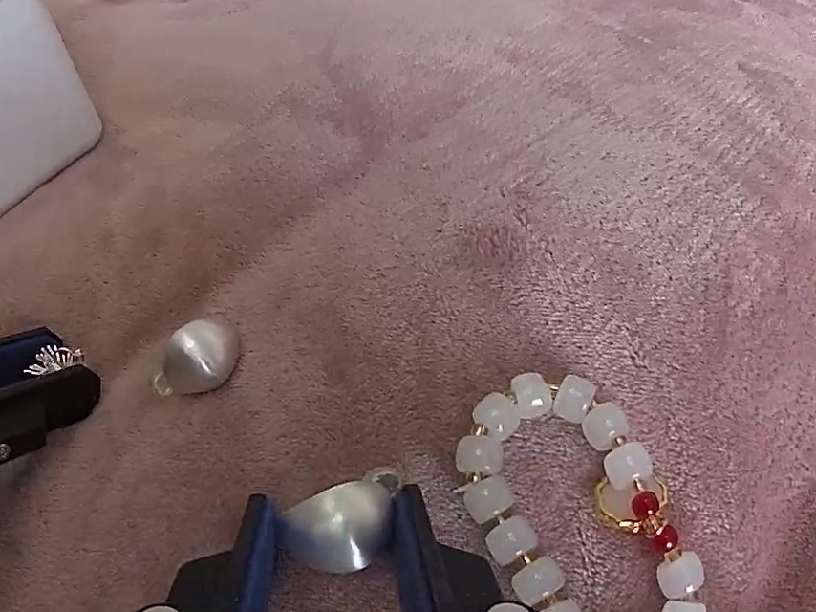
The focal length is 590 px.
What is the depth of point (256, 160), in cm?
20.6
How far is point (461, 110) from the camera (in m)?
0.198
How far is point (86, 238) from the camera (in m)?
0.205
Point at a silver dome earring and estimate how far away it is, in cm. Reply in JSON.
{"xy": [339, 532], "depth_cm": 11.4}
